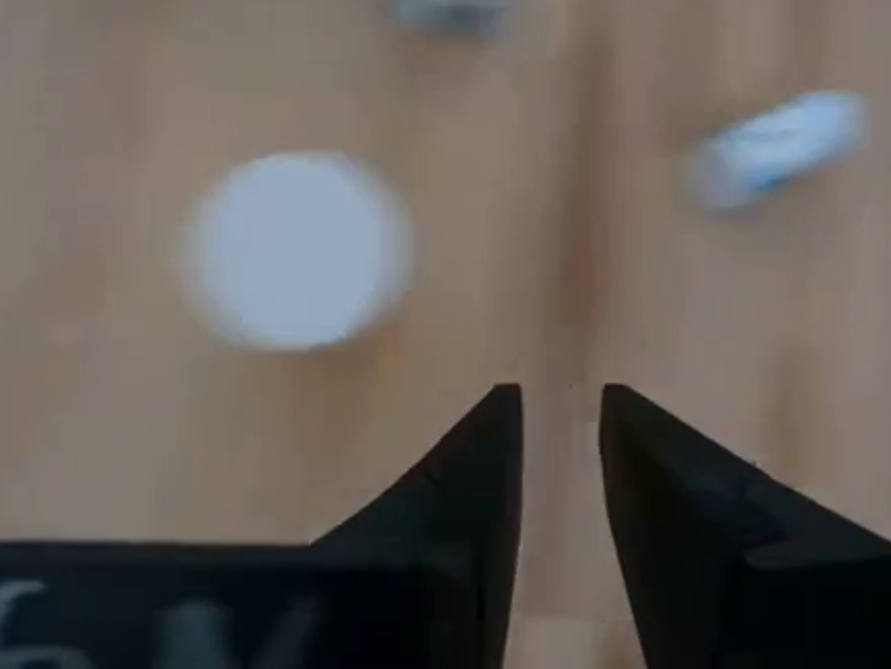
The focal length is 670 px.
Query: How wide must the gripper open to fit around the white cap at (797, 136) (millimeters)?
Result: 38 millimeters
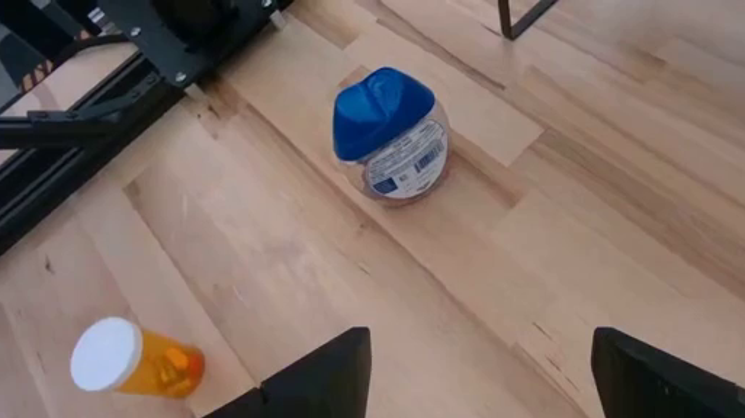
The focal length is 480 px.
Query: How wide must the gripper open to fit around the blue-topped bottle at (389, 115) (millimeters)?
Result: 74 millimeters
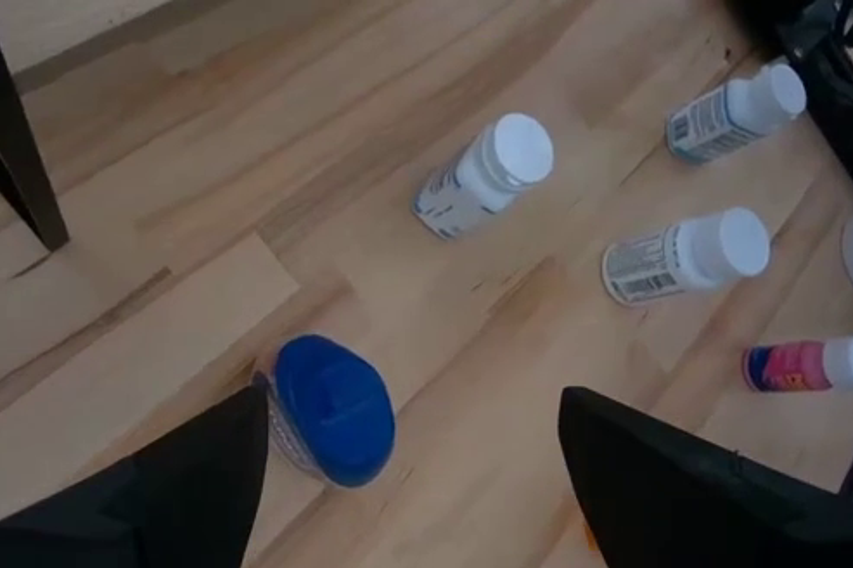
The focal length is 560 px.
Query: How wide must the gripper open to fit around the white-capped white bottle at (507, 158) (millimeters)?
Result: 39 millimeters
